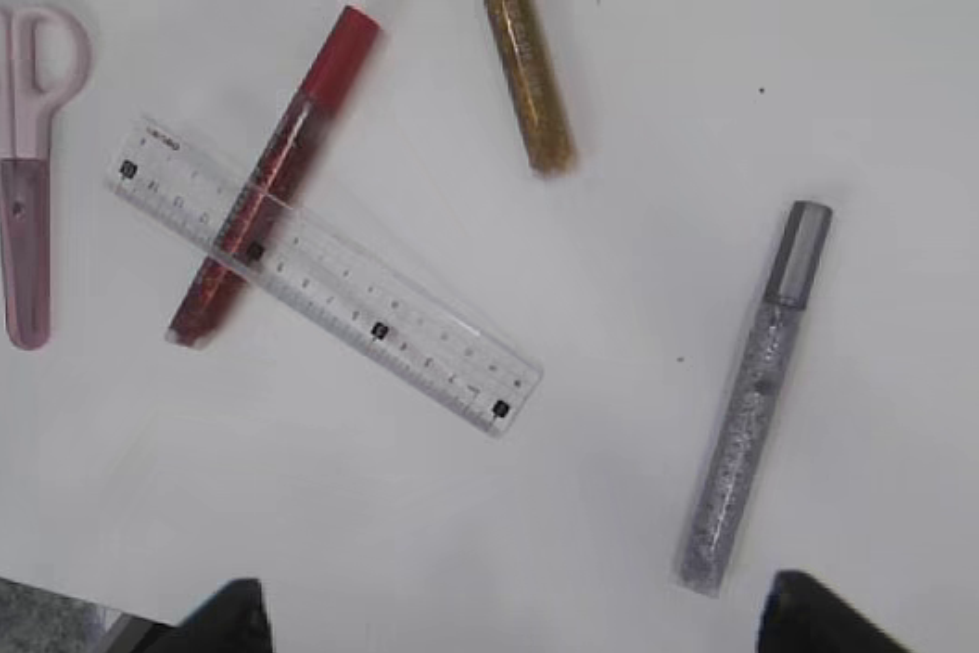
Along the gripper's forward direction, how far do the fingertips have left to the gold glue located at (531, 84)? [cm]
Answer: Close to 20.6cm.
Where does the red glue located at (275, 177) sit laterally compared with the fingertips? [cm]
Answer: Best guess: 7.5cm to the left.
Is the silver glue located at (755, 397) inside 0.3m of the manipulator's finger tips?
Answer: yes
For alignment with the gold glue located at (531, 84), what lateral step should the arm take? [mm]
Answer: Around 11mm to the right.
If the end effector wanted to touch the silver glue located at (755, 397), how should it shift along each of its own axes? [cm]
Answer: The gripper should go 8.1cm to the right, 4.3cm down and 16.2cm forward.
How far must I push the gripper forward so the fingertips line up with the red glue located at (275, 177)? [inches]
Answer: 8.5in along the approach axis.
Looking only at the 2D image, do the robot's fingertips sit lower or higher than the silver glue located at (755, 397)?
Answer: The robot's fingertips are lower in the 2D image.
